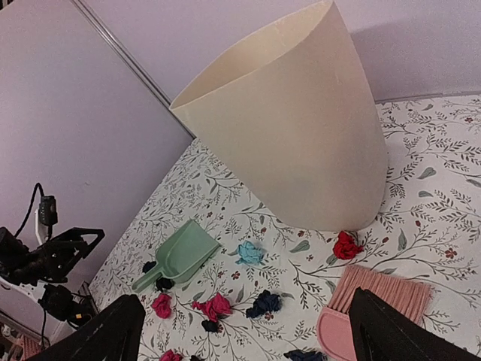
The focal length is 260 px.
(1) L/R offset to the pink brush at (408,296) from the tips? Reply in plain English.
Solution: About 0.185 metres to the right, I think.
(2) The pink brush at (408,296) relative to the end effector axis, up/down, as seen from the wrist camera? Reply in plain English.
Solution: 0.127 metres down.
